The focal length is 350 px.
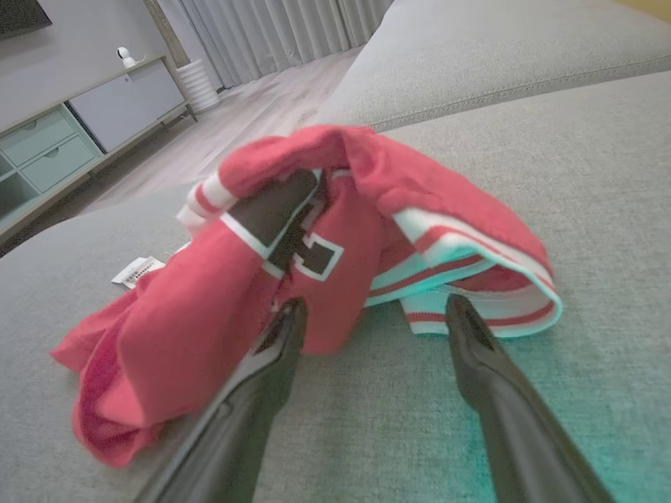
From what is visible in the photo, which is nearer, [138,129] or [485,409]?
[485,409]

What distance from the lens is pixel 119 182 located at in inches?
89.21

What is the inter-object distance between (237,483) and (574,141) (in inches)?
9.51

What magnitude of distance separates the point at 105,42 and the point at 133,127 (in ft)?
2.748

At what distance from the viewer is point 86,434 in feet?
0.443

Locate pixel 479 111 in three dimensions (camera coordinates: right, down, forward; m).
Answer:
(0.130, -0.127, 0.310)

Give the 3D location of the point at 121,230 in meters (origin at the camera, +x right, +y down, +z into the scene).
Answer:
(-0.206, -0.019, 0.355)

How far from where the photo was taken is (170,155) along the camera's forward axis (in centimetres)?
235.5

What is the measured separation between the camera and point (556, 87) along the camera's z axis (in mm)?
419

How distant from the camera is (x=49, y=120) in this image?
194.6 centimetres

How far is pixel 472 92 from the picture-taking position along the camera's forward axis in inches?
18.08

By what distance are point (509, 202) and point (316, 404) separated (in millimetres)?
137

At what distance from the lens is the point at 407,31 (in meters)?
0.803

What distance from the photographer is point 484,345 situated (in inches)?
3.31

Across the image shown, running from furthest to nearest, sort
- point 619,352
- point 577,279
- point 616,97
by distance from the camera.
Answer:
point 616,97 → point 577,279 → point 619,352

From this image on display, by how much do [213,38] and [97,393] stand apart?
13.834ft

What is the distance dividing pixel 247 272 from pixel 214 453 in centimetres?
5.3

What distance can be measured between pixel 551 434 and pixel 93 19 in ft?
11.533

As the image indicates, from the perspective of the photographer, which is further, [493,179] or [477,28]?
[477,28]

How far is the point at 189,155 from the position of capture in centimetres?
218.1

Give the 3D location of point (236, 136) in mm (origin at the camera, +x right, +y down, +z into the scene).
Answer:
(-578, -675, 2163)

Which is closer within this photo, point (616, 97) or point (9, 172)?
point (616, 97)

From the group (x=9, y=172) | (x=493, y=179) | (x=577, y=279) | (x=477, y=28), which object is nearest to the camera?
(x=577, y=279)
